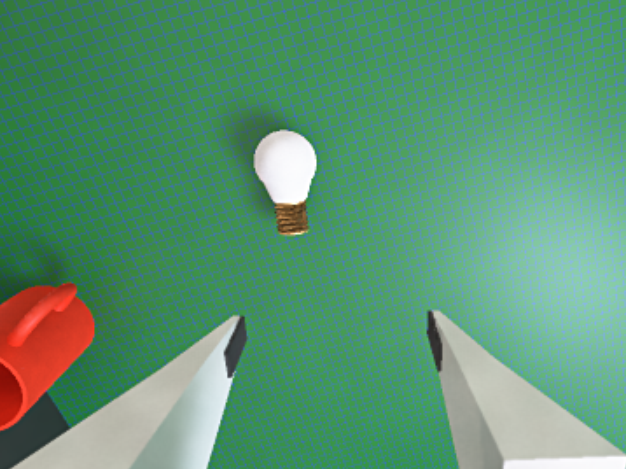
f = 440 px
What is the current distance between the fingertips and the mug? A rough figure will do. Say it as you would aloud.
Eleven inches.
How far ahead of the fingertips is the bulb, measured along the gripper's pointing direction? A rough figure will do. Say it as you would aloud.
Seven inches.
How much approach distance remains between the fingertips and the spot at pixel x=320, y=112? A rough figure will do. Say it as you would aloud.
Nine inches.
am I lined up on the bulb to within 1 inch
(yes/no)
No.
What's the fingertip-to-target distance if the target is the spot at pixel x=142, y=324? A rough figure will do. Say it as you would aloud.
Twelve inches.
